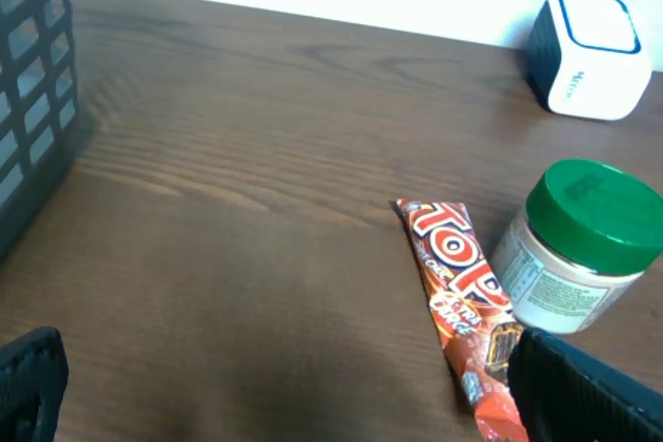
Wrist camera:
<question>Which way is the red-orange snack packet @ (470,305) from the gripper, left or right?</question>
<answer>right</answer>
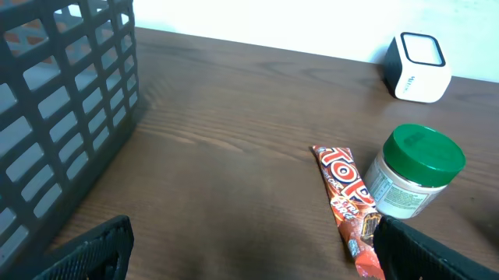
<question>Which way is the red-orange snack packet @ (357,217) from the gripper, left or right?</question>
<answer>right</answer>
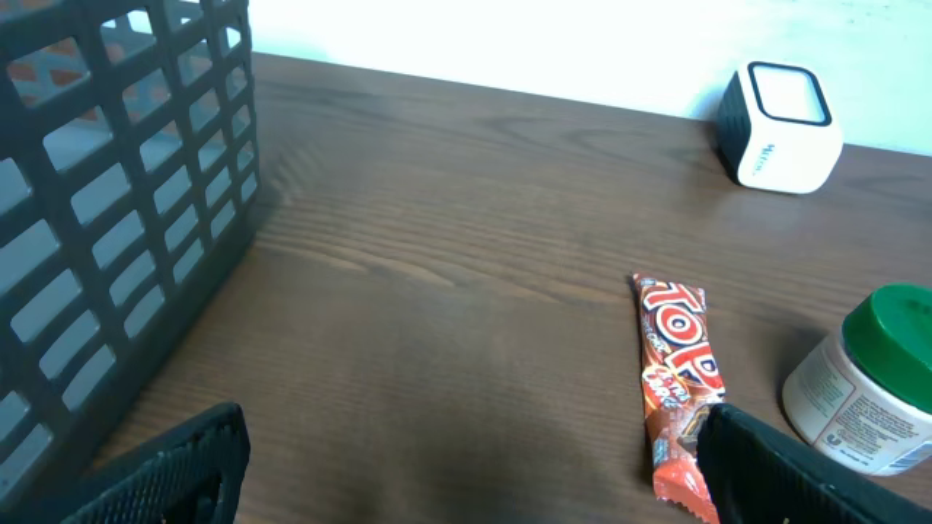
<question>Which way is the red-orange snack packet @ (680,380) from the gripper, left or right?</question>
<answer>right</answer>
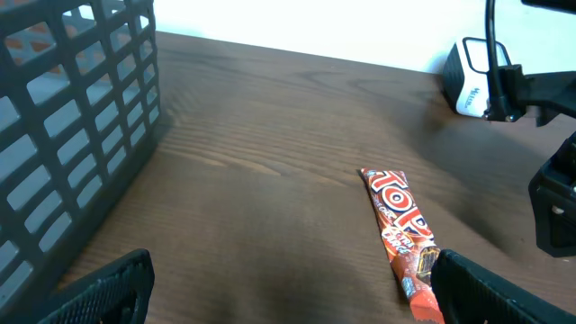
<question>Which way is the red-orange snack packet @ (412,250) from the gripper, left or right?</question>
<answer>right</answer>
